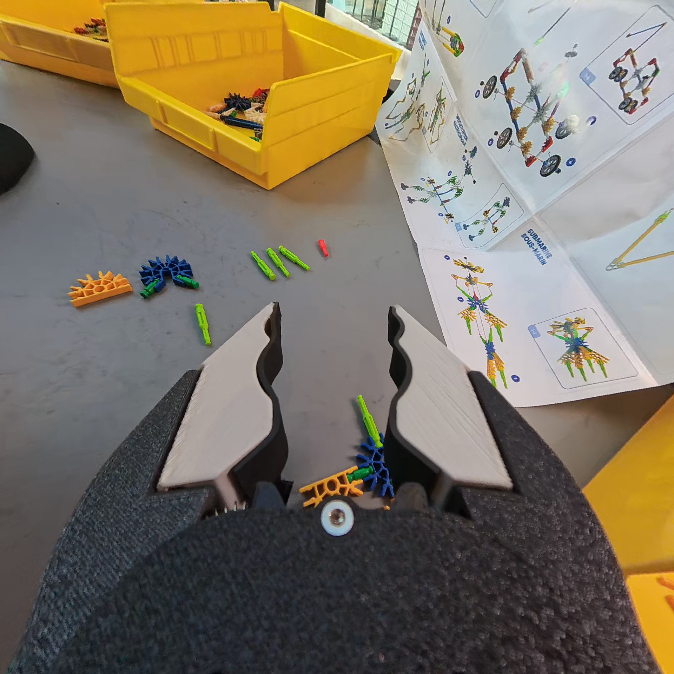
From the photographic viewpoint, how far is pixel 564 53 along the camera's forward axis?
25.2 cm

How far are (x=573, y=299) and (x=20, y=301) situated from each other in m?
0.446

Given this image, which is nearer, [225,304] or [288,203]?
[225,304]

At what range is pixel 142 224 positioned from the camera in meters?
0.266

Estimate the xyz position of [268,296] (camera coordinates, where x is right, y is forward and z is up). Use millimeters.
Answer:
(-59, 246, 35)

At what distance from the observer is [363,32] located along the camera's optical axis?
3681 mm

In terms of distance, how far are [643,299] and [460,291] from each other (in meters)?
0.136

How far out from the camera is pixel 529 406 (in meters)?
0.228

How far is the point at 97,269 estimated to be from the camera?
0.230 meters

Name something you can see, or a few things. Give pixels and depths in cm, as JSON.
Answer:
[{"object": "grey tabletop", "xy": [109, 189], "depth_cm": 28.4}, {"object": "green rods", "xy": [279, 260], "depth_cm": 26.4}, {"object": "folded instruction sheet", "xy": [547, 182], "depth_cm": 27.5}]

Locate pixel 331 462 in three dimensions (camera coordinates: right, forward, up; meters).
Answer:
(-0.004, 0.181, -0.080)

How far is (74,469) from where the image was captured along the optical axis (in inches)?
6.09

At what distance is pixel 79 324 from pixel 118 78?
29.9 centimetres

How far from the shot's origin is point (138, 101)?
31.7 centimetres

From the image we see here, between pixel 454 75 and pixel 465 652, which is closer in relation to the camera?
pixel 465 652

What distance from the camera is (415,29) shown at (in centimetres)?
358.5

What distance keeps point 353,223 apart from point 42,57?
0.468 m

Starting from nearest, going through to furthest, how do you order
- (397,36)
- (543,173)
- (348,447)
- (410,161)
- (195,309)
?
(348,447), (195,309), (543,173), (410,161), (397,36)
